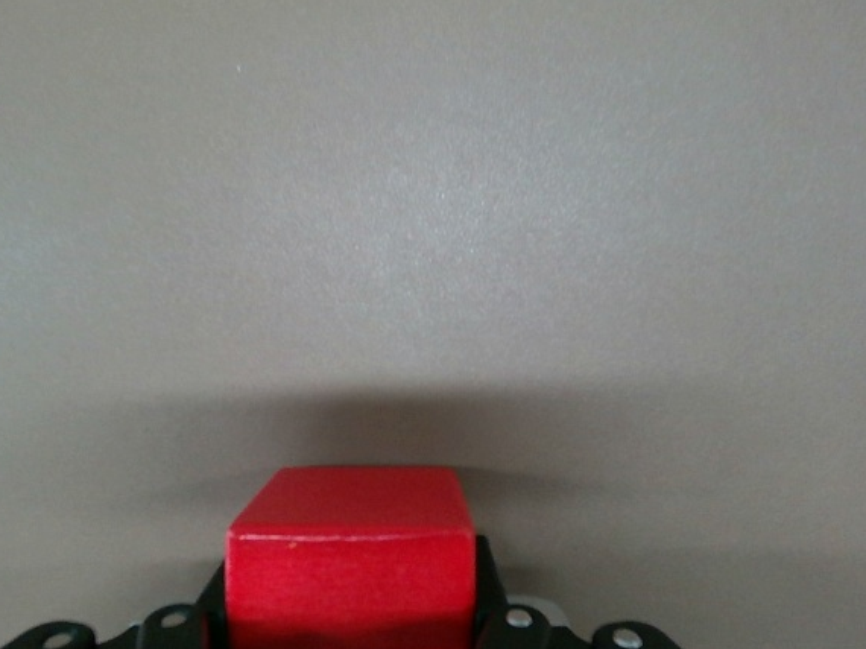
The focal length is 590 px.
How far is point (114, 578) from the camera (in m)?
0.168
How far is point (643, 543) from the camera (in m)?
0.160
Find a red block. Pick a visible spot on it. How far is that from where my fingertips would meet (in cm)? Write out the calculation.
Where the fingertips would meet: pixel (361, 566), depth ≈ 16.4 cm
Red block: pixel (351, 558), depth ≈ 11.5 cm
Ahead = object depth − fingertip depth = 11.5 − 16.4 = -4.9 cm
Right of the fingertips ≈ 0.1 cm
Down from the fingertips ≈ -2.0 cm
Distance = √(ahead² + right² + down²) = √((-4.9)² + 0.1² + (-2.0)²) = 5.3 cm
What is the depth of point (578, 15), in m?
0.158
